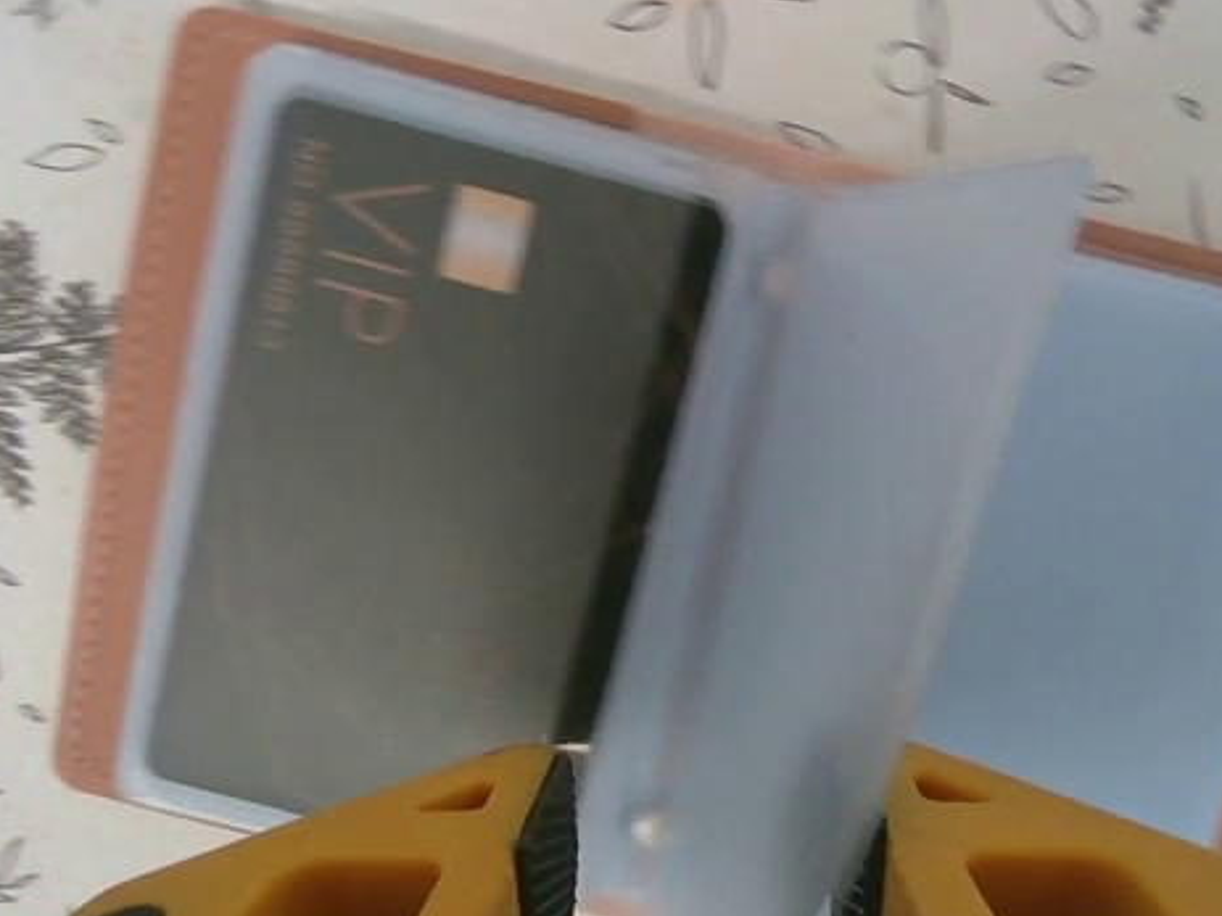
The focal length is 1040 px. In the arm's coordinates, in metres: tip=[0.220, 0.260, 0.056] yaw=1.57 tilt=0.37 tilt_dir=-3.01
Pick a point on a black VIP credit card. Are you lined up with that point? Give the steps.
Black VIP credit card: pixel (420, 497)
Where the gripper would land: (716, 664)
Gap right in the picture ≈ -0.035 m
Gap up in the picture ≈ 0.022 m
Picture right, in the arm's axes = (cos(yaw), sin(yaw)) = (cos(1.57), sin(1.57)) = (0.001, 1.000)
Picture up, in the arm's axes = (-sin(yaw), cos(yaw)) = (-1.000, 0.001)
Move = gap right × picture right + gap up × picture up = -0.035 × (0.001, 1.000) + 0.022 × (-1.000, 0.001) = (-0.022, -0.035) m
Goal = tip + move = (0.220, 0.260) + (-0.022, -0.035) = (0.198, 0.225) m
Length of the move = √((-0.022)² + (-0.035)²) = 0.041 m
Lined up (within 0.02 m)? 0.041 ≥ 0.02, so no
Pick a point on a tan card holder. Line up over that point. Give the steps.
Tan card holder: pixel (114, 444)
Where the gripper would land: (716, 664)
Gap right in the picture ≈ -0.078 m
Gap up in the picture ≈ 0.027 m
Picture right, in the arm's axes = (cos(yaw), sin(yaw)) = (cos(1.57), sin(1.57)) = (0.001, 1.000)
Picture up, in the arm's axes = (-sin(yaw), cos(yaw)) = (-1.000, 0.001)
Move = gap right × picture right + gap up × picture up = -0.078 × (0.001, 1.000) + 0.027 × (-1.000, 0.001) = (-0.027, -0.078) m
Goal = tip + move = (0.220, 0.260) + (-0.027, -0.078) = (0.193, 0.182) m
Length of the move = √((-0.027)² + (-0.078)²) = 0.083 m
Lined up before the move (within 0.02 m)? 0.083 ≥ 0.02, so no
